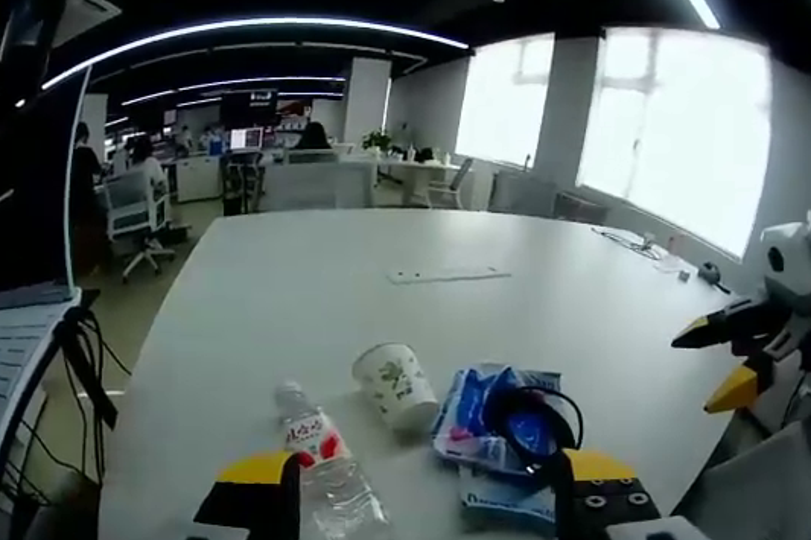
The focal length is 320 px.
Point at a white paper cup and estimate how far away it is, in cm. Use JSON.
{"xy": [390, 376], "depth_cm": 30.3}
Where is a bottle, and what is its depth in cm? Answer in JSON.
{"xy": [338, 498], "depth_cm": 20.4}
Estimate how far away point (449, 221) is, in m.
1.099
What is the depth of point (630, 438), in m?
0.325
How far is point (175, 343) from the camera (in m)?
0.355
